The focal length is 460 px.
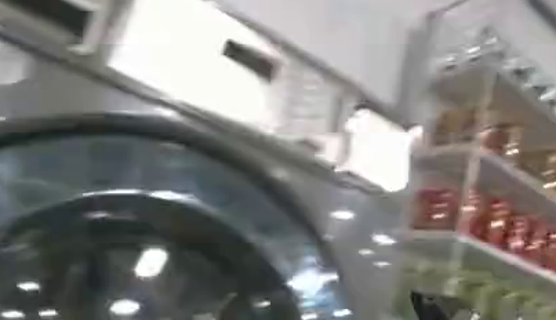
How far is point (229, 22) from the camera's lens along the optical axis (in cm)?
51.7

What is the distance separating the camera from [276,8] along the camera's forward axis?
1616mm

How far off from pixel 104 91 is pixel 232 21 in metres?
0.160

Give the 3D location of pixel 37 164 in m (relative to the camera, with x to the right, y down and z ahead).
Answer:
(-0.216, 0.005, 0.426)

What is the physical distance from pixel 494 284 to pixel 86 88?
197.7 centimetres

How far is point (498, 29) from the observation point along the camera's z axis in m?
2.282

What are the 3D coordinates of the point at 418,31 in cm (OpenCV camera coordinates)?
(61.0, -55.4, 198.1)

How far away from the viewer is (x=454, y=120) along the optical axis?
1.766 m

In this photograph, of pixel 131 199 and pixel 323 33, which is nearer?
pixel 131 199

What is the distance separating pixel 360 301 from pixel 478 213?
135.5cm

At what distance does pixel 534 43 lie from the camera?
2.453m

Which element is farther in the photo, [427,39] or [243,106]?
[427,39]

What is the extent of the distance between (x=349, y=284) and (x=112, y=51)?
1.277ft

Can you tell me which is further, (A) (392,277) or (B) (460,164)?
(B) (460,164)

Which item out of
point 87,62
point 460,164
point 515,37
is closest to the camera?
point 87,62

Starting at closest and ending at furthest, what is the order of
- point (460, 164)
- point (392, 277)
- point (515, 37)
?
point (392, 277) → point (460, 164) → point (515, 37)

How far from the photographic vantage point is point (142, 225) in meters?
0.485

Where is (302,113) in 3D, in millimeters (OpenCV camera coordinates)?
(31, -55, 564)

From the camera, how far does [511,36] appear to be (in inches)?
92.12

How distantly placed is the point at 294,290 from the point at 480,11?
194.6 cm

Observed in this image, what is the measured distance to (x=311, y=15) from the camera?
1.691 m

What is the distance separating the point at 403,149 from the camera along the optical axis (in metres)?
0.658

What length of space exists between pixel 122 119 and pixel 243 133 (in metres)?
0.129
